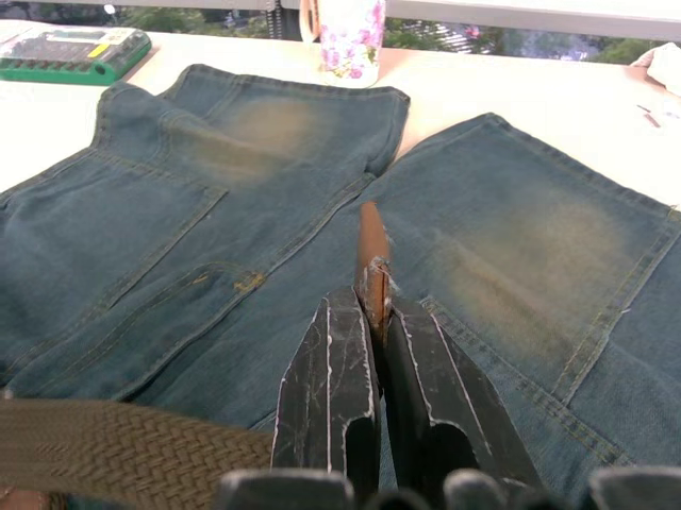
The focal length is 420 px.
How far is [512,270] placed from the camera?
0.279m

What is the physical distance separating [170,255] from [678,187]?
0.424 metres

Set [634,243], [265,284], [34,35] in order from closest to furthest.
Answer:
[265,284] < [634,243] < [34,35]

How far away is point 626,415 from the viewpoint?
0.693 feet

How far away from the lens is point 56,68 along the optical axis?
45.3 centimetres

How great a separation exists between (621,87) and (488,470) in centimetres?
56.7

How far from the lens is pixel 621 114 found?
17.25 inches

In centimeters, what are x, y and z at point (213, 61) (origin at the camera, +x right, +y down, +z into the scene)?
(-15.3, -23.5, 48.9)

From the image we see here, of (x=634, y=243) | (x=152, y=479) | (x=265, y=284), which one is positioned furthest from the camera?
(x=634, y=243)

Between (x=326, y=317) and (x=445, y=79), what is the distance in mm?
457

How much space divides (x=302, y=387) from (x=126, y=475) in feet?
0.448

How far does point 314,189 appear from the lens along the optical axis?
1.031 feet

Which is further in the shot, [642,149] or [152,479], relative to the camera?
[642,149]

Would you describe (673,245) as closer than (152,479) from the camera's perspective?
No

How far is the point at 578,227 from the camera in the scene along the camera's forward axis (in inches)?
12.31

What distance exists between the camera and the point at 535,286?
0.270 meters

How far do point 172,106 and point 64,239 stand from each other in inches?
7.10

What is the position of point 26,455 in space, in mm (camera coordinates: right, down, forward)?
(-131, 82, 170)

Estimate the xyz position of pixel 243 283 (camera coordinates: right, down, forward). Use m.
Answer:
(-0.061, 0.016, 0.257)

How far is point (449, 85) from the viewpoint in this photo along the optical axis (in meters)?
0.456

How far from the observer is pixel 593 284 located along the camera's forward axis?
274 mm

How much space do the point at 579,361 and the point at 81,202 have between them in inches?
13.99
